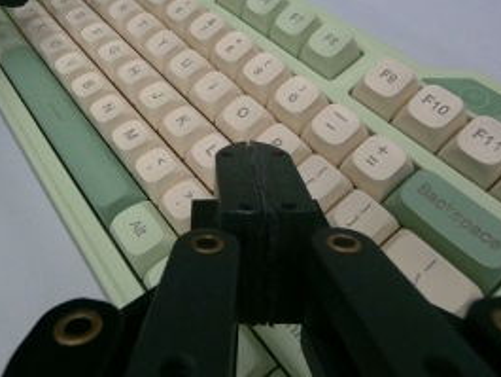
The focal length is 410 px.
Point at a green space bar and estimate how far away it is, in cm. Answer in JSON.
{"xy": [106, 182], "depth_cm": 15.2}
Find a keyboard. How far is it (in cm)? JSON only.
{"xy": [161, 59], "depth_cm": 18.3}
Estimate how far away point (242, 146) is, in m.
0.107
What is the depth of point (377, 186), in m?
0.131
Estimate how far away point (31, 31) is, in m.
0.211
